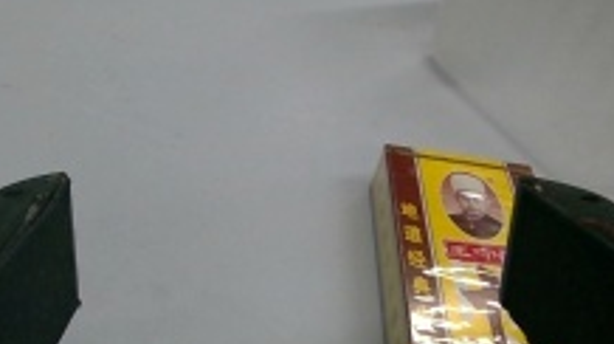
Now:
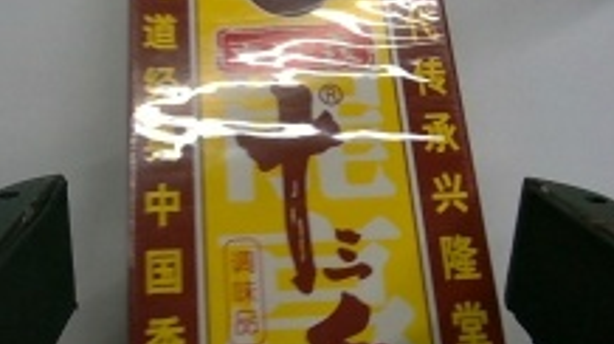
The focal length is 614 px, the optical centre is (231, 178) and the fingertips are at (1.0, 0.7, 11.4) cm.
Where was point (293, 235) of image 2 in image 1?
[498, 343]
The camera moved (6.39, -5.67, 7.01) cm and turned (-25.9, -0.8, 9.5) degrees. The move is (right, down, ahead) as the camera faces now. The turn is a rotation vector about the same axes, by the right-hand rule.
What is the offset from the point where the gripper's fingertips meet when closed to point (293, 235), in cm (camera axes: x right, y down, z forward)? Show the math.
Match in image 1: (498, 343)
Lens distortion: small
Without the rotation = (498, 343) rotated by (25.9, 0.8, -9.5) degrees = (508, 14)
Disparity in y = 14 − 235 = -221 px
Pixels from centre = 14 − 178 = -164 px
Depth = (focal length × move down − pixels from centre × move ahead) / disparity = (614 × (-5.67) − (-164) × 7.01) / (-221) = (-3481.38 − (-1149.64)) / (-221) = -2331.74 / (-221) = 10.6 cm
Right of the camera = (x − centre x) × depth / focal length = (293 − 231) × 10.6 / 614 = 1.1 cm
Down from the camera = (y − centre y) × depth / focal length = (235 − 178) × 10.6 / 614 = 1.0 cm
From the fingertips = (right, down, depth) − fingertips = (1.1, 1.0, 10.6) − (1.0, 0.7, 11.4) = (0.1, 0.3, -0.8) cm
If I closed now, would that point be between the fingertips? yes
